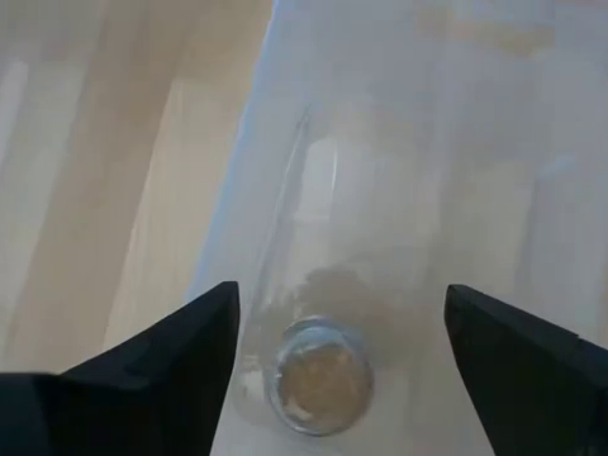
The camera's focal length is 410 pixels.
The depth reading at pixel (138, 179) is 21.2cm.
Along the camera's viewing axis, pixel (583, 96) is 21.5cm out.
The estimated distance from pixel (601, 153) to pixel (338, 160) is 13.3cm.
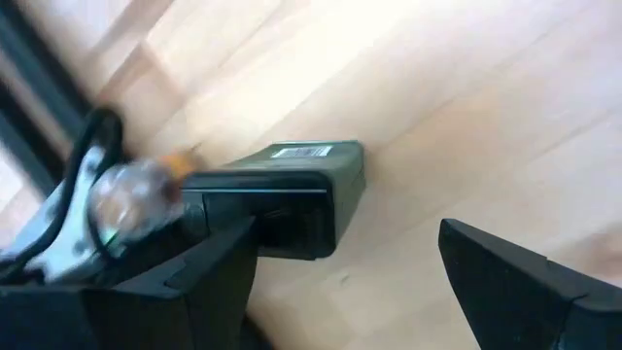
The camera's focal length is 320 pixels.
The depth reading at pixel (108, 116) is 21.1cm.
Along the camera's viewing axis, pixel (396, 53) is 16.0cm out.
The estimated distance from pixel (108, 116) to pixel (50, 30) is 7.1cm.
